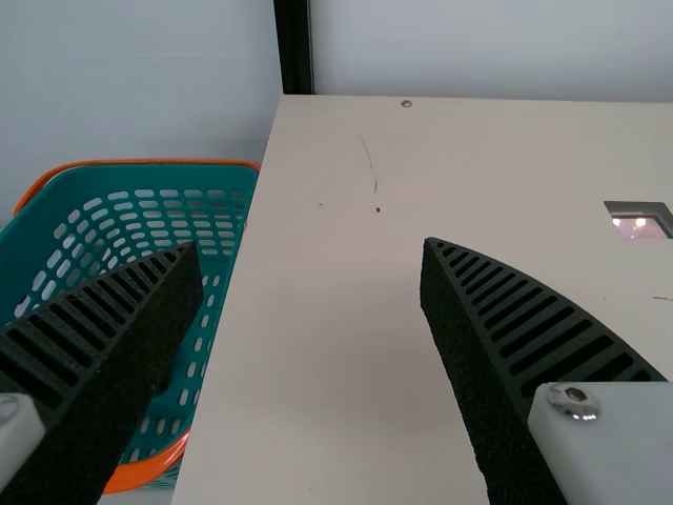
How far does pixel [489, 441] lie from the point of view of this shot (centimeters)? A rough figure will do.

8

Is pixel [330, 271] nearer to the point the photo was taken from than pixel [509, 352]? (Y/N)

N.

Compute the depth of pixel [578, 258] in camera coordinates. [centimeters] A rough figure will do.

38

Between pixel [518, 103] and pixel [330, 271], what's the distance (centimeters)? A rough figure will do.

37

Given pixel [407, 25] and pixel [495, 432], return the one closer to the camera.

pixel [495, 432]

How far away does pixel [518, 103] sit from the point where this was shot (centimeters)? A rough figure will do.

54

